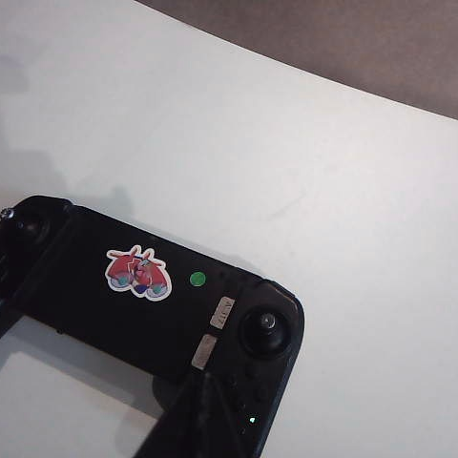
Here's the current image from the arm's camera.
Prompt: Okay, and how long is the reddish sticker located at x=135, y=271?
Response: Somewhere around 4.0 cm.

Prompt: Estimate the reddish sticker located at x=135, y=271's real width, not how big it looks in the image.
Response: 2.7 cm wide.

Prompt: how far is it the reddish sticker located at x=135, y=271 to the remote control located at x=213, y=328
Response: 6.2 cm or so.

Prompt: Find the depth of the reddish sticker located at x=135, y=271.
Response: Approximately 27.1 cm.

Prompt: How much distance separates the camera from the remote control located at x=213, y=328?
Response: The camera is 25.1 cm from the remote control located at x=213, y=328.

